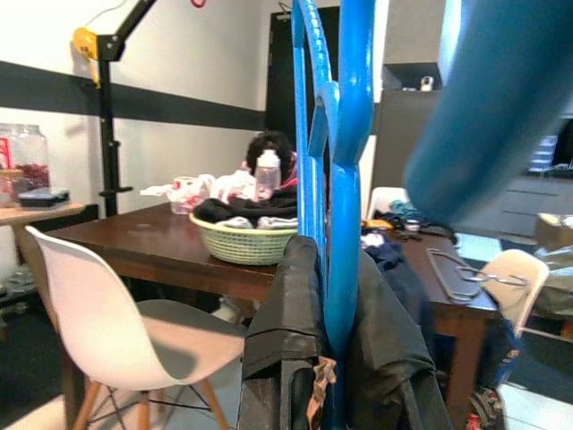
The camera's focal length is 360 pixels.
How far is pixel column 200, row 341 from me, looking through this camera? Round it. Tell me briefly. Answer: 37 inches or so.
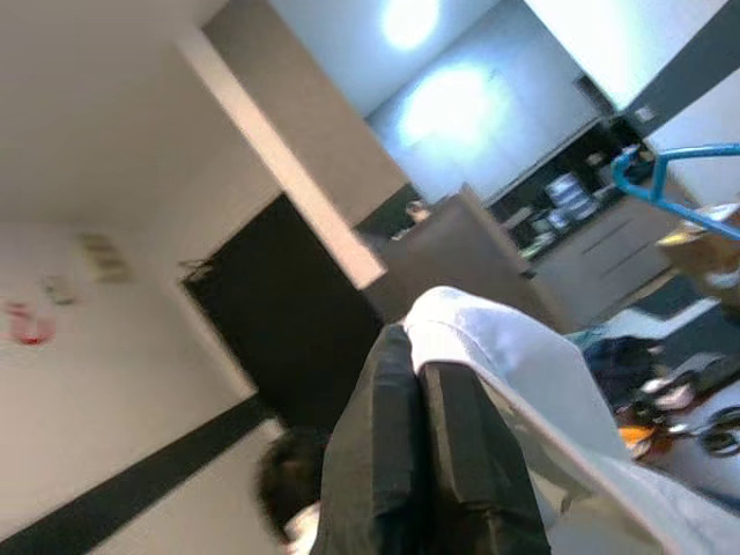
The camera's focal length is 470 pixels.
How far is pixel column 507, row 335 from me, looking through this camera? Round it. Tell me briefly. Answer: 5 inches or so.
